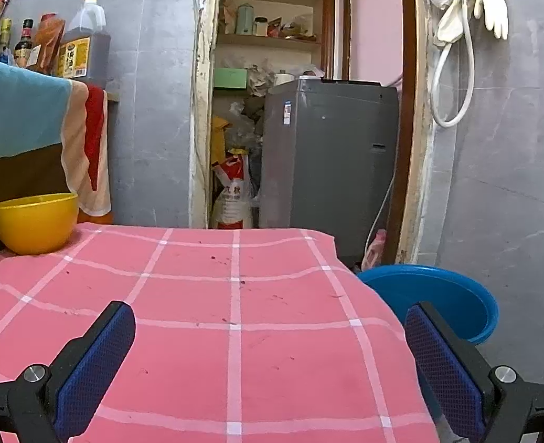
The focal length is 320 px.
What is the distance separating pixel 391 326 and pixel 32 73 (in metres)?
0.528

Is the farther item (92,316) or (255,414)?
(92,316)

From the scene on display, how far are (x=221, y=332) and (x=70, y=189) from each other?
469 millimetres

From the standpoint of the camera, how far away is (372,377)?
21.4 centimetres

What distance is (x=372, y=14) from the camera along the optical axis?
1468mm

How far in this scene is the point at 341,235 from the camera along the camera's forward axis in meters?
1.411

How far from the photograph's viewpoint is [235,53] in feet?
6.359

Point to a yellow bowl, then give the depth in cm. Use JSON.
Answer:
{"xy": [34, 222], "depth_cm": 31.1}

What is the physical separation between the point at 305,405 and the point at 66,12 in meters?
1.022

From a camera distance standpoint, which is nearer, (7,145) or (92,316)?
(92,316)

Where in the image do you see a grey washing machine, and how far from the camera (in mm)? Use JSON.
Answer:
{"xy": [332, 151], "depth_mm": 1284}

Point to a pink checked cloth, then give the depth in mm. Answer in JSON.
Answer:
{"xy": [212, 330], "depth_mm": 253}

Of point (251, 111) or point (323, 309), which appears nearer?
point (323, 309)

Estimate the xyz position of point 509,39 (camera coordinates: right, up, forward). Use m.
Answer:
(0.688, 0.512, 0.622)

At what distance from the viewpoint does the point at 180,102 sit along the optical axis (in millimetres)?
782

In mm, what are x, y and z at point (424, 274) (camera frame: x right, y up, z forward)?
(295, -103, 567)

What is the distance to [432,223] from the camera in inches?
40.49

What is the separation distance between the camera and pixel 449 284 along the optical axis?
1.749ft

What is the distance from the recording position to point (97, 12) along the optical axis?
0.547 m

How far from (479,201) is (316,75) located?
1.493m
